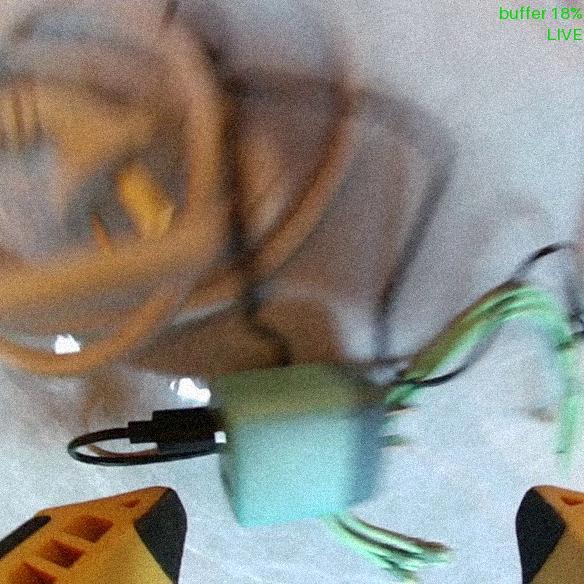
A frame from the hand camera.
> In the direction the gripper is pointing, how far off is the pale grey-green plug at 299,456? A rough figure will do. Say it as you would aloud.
nine millimetres
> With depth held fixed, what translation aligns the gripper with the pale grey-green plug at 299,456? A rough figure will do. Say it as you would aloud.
thirteen millimetres left, nine millimetres up
